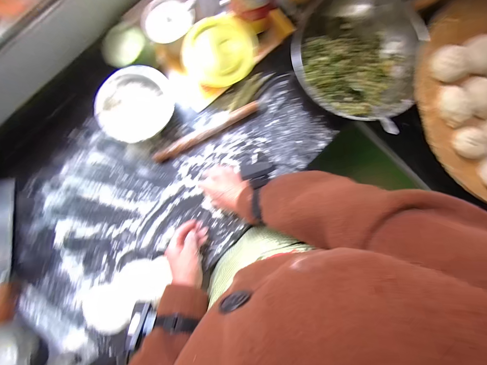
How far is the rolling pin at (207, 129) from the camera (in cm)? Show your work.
Edge pixels: (154, 160), (259, 103)
Actual size ≈ 29.1 cm
Size in the image = √((259 − 154)² + (160 − 103)²) = 119 px
Focal length ≈ 210 px
Distance = focal length × actual size ÷ size in the image = 210 × 29.1 ÷ 119 = 51.4 cm
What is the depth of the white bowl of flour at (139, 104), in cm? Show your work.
Edge pixels: (93, 104), (174, 104)
Actual size ≈ 18.4 cm
Size in the image = 174 − 93 = 81 px
Distance = focal length × actual size ÷ size in the image = 210 × 18.4 ÷ 81 = 47.7 cm
